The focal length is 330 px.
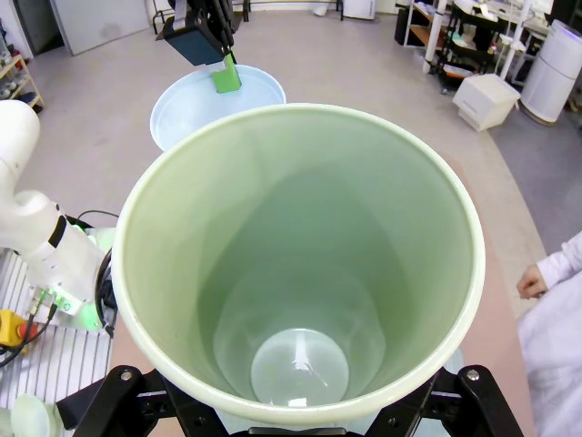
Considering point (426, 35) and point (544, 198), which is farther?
point (426, 35)

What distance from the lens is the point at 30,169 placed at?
1836mm

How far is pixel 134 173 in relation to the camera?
177.7cm

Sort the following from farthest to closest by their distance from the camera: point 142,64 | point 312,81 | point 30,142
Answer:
point 142,64 > point 312,81 > point 30,142

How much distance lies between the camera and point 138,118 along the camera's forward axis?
2.070 meters

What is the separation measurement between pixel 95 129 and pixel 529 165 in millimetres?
3099

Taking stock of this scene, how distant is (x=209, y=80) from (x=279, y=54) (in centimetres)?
259.5

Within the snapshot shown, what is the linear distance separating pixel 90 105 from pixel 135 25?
58.56 inches

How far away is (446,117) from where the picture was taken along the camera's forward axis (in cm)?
207.6

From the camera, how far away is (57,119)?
215.3 cm

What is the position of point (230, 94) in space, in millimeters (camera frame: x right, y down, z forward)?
(-58, -117, 273)

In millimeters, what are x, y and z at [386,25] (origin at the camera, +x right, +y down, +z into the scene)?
(964, -2112, 2952)

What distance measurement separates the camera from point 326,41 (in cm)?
266.3

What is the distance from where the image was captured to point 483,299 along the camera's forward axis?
432 mm

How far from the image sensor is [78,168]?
1.816m

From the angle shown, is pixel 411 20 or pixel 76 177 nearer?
pixel 76 177

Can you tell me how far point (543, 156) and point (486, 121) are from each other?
561 mm

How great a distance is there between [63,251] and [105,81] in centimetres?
269.0

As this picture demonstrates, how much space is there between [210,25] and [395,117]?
6.681 feet

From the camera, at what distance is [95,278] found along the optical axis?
1.823 ft

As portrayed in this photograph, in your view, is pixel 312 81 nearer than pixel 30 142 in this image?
No

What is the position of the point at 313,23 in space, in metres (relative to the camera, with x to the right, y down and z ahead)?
(0.179, -2.052, 2.906)

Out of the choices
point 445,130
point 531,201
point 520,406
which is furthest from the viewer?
point 445,130
